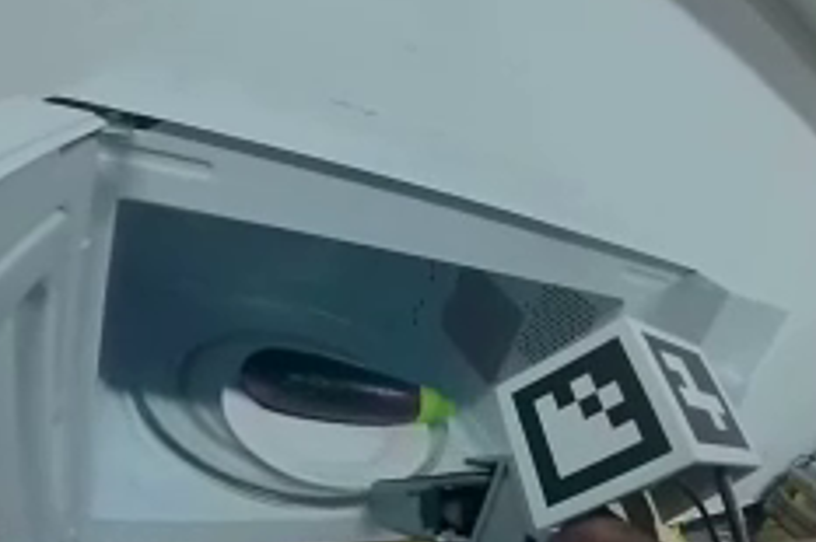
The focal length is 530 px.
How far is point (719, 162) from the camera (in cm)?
93.0
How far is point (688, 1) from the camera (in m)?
0.739
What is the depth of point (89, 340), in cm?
19.5
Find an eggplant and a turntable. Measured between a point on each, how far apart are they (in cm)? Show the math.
Eggplant: at (323, 382), depth ≈ 39.5 cm
Turntable: at (218, 438), depth ≈ 34.0 cm
Gap in the image plane ≈ 7.1 cm
Depth gap = 39.5 − 34.0 = 5.5 cm
Total distance = √(gap in the image plane² + depth gap²) = √(7.1² + 5.5²) = 9.0 cm
